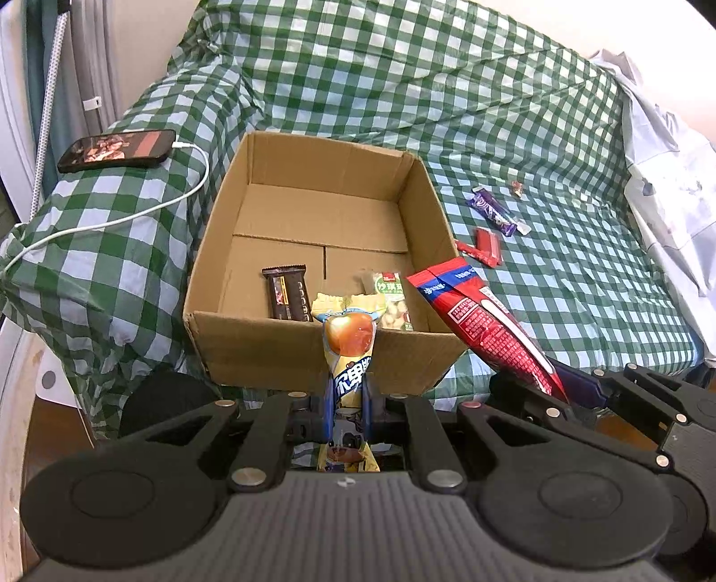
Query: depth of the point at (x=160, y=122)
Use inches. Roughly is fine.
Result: approx. 15 inches
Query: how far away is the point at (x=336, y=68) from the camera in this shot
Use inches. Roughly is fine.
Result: approx. 25 inches
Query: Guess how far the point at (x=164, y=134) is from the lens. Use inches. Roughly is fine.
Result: approx. 14 inches
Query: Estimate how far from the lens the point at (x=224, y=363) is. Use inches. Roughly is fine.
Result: approx. 12 inches
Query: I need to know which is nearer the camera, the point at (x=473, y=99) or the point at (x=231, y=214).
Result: the point at (x=231, y=214)
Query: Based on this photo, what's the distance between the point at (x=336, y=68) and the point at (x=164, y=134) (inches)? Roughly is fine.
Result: approx. 19 inches
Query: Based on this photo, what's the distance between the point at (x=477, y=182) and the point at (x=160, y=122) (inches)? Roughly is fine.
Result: approx. 27 inches
